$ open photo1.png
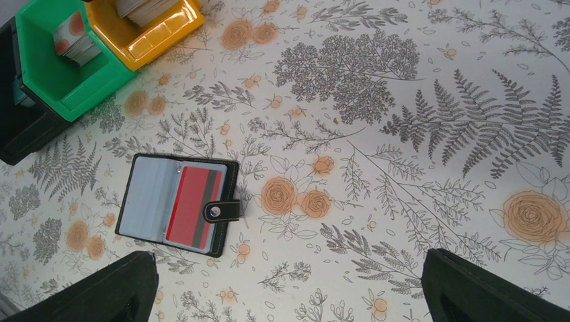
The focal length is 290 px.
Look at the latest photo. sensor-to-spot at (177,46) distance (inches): 16
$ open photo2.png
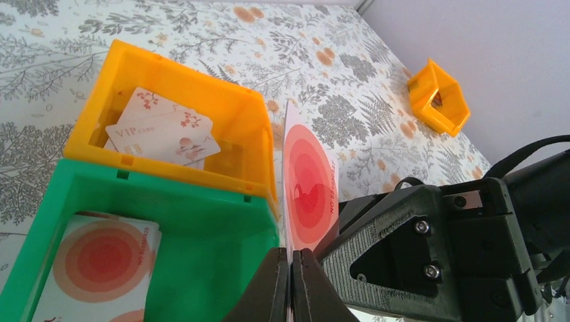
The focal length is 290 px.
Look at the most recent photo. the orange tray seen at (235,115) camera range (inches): 12
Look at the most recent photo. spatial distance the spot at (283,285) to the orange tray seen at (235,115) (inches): 10
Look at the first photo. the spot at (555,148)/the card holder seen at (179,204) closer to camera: spot at (555,148)
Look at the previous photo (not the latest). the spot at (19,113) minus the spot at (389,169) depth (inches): 8
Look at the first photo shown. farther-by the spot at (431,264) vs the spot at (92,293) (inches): 1
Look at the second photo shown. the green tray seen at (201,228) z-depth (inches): 10
